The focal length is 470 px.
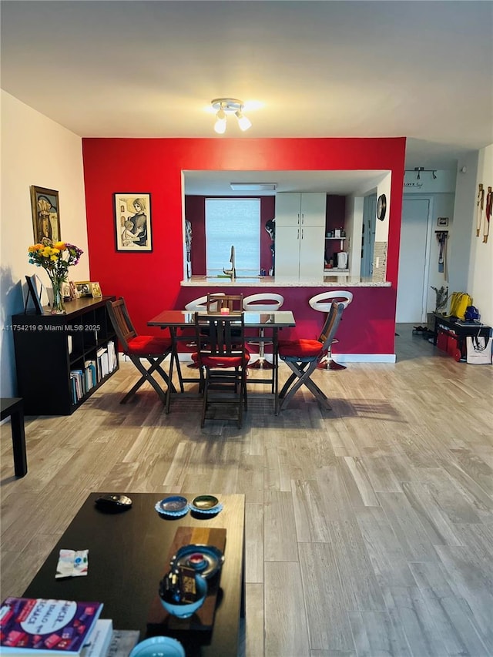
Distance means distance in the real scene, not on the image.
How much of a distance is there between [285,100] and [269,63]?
2.66 ft

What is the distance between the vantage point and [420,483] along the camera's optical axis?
280 centimetres

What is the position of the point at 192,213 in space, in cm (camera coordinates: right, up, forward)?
(-101, 217, 883)

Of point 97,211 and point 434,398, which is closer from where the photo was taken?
point 434,398

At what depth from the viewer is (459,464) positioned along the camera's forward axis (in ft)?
9.97

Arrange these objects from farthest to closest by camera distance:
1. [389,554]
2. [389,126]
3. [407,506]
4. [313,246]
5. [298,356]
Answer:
[313,246] > [389,126] > [298,356] > [407,506] > [389,554]

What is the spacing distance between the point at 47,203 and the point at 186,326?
72.3 inches

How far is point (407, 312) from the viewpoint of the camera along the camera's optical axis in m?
8.09

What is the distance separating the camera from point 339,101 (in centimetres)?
376

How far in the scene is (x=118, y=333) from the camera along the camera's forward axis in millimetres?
4039

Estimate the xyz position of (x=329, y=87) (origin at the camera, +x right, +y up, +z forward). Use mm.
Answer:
(606, 1764, 3410)

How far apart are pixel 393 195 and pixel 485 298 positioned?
1831 mm

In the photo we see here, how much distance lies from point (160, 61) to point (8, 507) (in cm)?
278

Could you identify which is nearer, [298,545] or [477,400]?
[298,545]

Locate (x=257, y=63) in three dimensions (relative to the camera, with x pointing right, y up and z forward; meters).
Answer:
(0.07, 1.68, 2.95)

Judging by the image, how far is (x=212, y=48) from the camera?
108 inches

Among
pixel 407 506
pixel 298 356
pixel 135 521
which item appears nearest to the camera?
pixel 135 521

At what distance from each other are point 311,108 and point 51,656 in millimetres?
4026

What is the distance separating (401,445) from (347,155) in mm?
3335

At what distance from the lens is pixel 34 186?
4.08 meters

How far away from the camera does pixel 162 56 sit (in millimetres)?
2857

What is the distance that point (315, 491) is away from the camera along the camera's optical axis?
8.93ft

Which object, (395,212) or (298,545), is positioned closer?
(298,545)
